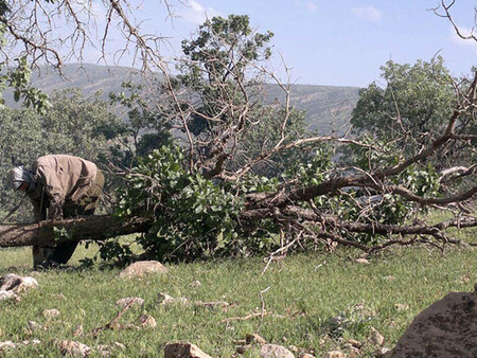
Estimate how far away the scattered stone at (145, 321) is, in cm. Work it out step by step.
Opposite edges: (136, 322), (156, 322)
Real size ~ 17.0 cm
Size in the image = 156 - 136 = 20 px
Focal length ~ 670 px
Depth = focal length * real size / size in the image = 670 * 17.0 / 20 = 569.5 cm
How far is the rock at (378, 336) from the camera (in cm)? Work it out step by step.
Opposite edges: (370, 331), (383, 344)
Real size ~ 14.2 cm
Size in the image = sqrt((383 - 370)**2 + (344 - 331)**2) = 18 px
Depth = focal length * real size / size in the image = 670 * 14.2 / 18 = 528.6 cm
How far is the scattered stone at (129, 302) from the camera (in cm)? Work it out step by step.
Opposite edges: (115, 303), (144, 300)
Real size ~ 28.2 cm
Size in the image = sqrt((144 - 115)**2 + (303 - 300)**2) = 29 px
Depth = focal length * real size / size in the image = 670 * 28.2 / 29 = 651.5 cm
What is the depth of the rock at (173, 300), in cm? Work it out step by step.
Opposite edges: (156, 296), (189, 304)
Real size ~ 33.2 cm
Size in the image = sqrt((189 - 156)**2 + (304 - 296)**2) = 34 px
Depth = focal length * real size / size in the image = 670 * 33.2 / 34 = 654.2 cm
